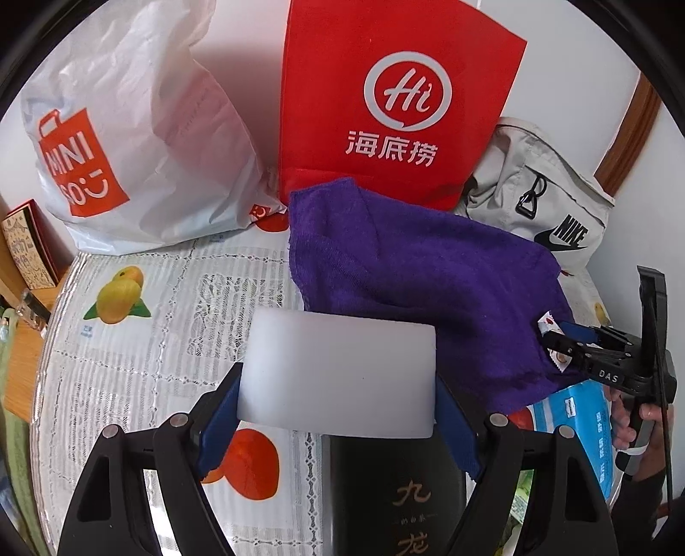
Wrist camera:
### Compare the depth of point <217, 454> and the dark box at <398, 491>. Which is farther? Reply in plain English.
That would be the dark box at <398, 491>.

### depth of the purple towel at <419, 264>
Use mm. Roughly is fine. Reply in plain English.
The camera is 265 mm from the purple towel at <419, 264>.

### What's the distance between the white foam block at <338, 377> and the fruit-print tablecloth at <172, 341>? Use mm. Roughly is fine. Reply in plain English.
Roughly 160 mm.

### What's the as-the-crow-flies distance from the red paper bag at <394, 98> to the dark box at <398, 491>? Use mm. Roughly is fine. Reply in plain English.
Best guess: 290 mm.

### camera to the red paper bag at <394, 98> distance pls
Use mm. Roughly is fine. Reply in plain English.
184 mm.

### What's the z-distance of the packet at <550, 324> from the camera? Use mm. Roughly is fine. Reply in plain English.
227 mm or so.

